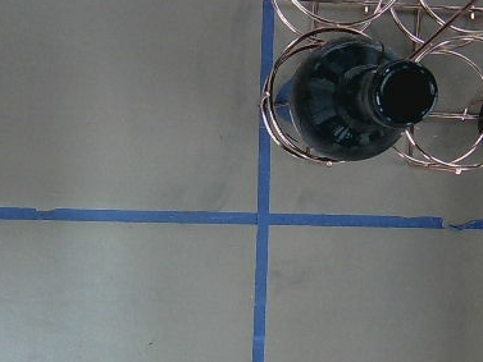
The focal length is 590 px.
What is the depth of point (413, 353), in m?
0.517
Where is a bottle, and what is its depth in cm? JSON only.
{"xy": [355, 95], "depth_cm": 27.6}
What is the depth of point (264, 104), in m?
0.486
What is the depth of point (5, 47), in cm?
48.4
